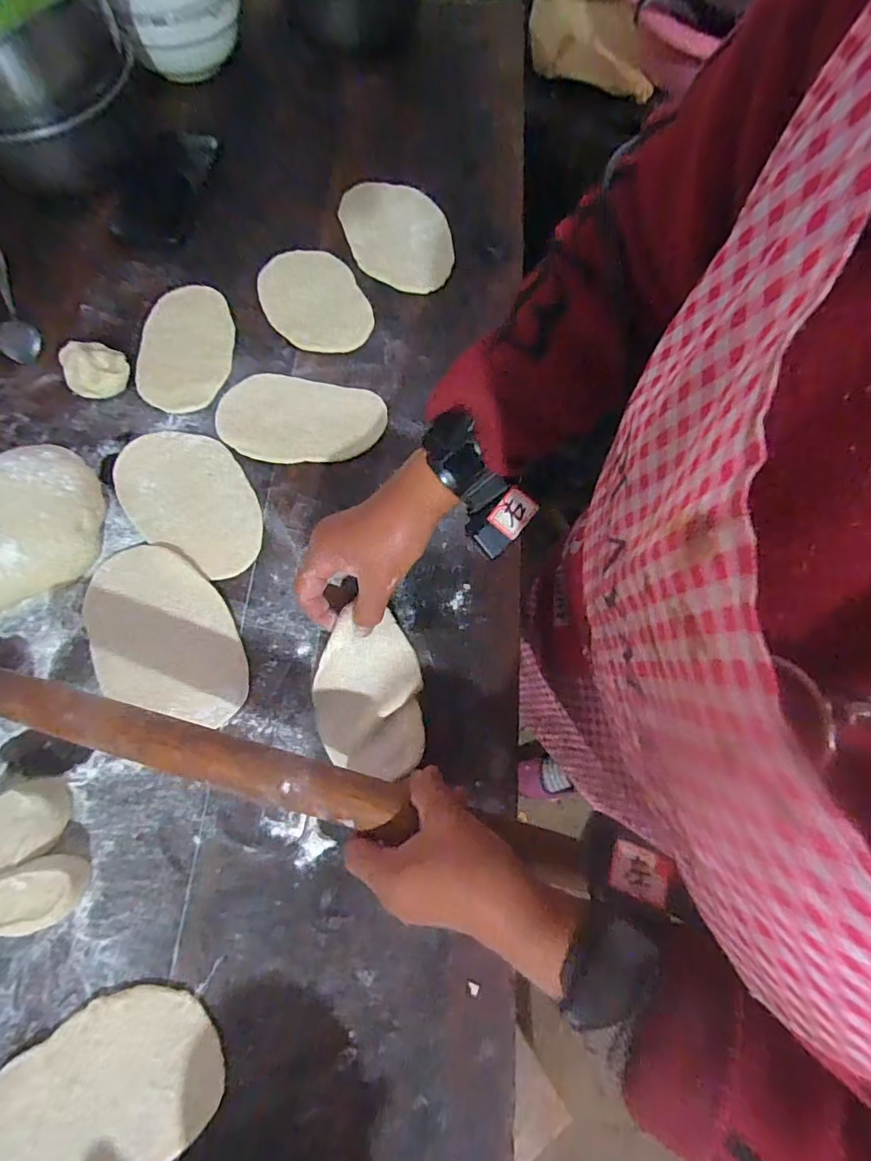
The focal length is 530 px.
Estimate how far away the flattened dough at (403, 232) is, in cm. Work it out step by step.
Edge pixels: (345, 238), (452, 238)
Actual size ≈ 11.4 cm
Size in pixels = 452 - 345 = 107 px
Distance from the camera = focal length × actual size / size in pixels = 530 × 11.4 / 107 = 56.5 cm
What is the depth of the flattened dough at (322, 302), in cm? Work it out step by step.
Edge pixels: (259, 302), (369, 302)
Actual size ≈ 10.9 cm
Size in pixels = 369 - 259 = 110 px
Distance from the camera = focal length × actual size / size in pixels = 530 × 10.9 / 110 = 52.5 cm
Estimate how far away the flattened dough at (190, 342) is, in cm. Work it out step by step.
Edge pixels: (185, 286), (185, 414)
Actual size ≈ 12.2 cm
Size in pixels = 414 - 286 = 128 px
Distance from the camera = focal length × actual size / size in pixels = 530 × 12.2 / 128 = 50.5 cm
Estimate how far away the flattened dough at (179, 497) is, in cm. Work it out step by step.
Edge pixels: (118, 502), (258, 502)
Actual size ≈ 11.9 cm
Size in pixels = 258 - 118 = 140 px
Distance from the camera = focal length × actual size / size in pixels = 530 × 11.9 / 140 = 45.0 cm
